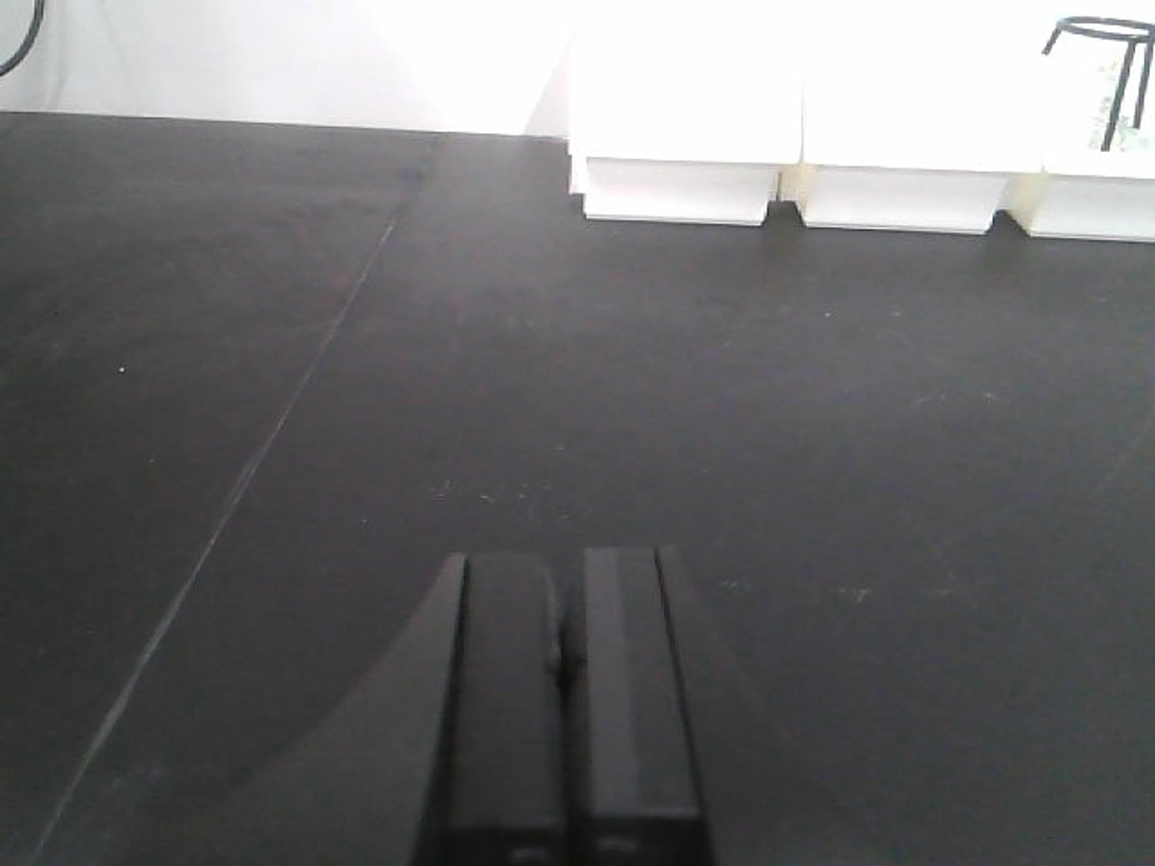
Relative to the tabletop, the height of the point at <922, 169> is 0.051 m.
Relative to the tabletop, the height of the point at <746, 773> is 0.171 m.
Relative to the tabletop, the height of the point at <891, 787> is 0.000 m.
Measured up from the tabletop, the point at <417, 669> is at 0.167 m.
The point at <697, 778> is 0.171 m above the tabletop.
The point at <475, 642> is 0.165 m above the tabletop.
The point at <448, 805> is 0.171 m above the tabletop.
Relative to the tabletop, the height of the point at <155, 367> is 0.000 m.
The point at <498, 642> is 0.165 m above the tabletop.
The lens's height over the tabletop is 0.239 m.
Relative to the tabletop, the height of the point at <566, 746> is 0.169 m.
